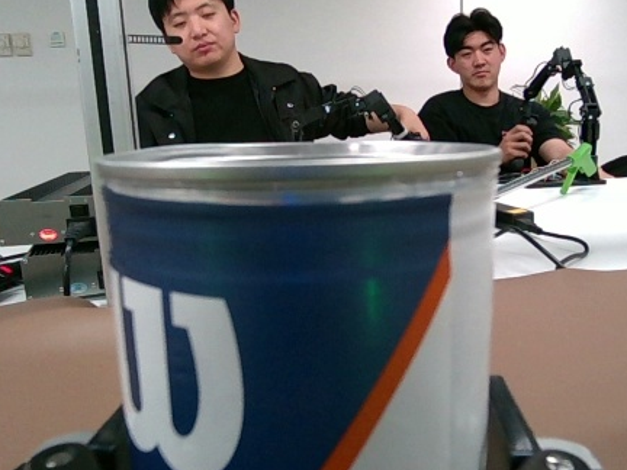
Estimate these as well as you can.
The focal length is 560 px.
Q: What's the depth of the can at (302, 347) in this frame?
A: 9.1 centimeters.
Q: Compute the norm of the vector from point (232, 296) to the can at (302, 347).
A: 1.4 centimeters.
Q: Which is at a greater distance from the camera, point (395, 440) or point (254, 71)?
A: Point (254, 71).
